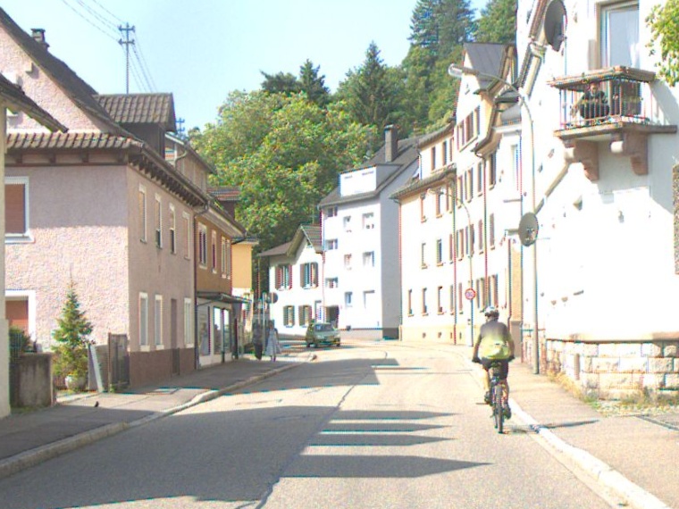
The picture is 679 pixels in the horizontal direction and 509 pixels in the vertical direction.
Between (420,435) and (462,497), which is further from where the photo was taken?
(420,435)

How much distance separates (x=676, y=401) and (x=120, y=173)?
638 inches

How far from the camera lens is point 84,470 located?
698 inches

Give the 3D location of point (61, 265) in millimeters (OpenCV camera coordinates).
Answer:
(-6804, 283, 36008)

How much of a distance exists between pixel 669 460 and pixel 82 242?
2354 centimetres

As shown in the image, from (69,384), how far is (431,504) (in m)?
22.6

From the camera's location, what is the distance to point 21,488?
16106 millimetres

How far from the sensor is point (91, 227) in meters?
36.1

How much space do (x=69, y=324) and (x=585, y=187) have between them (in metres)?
13.1

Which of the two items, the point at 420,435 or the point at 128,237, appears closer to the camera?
the point at 420,435

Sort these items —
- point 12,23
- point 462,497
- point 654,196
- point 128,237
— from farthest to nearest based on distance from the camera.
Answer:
point 12,23 > point 128,237 > point 654,196 > point 462,497

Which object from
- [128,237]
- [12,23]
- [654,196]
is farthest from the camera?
[12,23]

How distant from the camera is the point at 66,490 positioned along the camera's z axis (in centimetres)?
1529

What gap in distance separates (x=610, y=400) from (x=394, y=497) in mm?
14201

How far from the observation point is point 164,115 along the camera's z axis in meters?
46.3

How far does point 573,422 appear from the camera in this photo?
71.6ft

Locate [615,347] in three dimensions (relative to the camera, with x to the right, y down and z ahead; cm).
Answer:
(508, 164, 2630)

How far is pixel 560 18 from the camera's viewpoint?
32771 mm

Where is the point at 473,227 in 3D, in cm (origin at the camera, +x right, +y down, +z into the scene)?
(712, -137, 7593)

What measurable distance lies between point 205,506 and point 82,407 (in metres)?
17.1

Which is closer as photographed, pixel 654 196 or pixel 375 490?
pixel 375 490

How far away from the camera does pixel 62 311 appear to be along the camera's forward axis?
118 ft

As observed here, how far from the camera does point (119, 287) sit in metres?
36.0
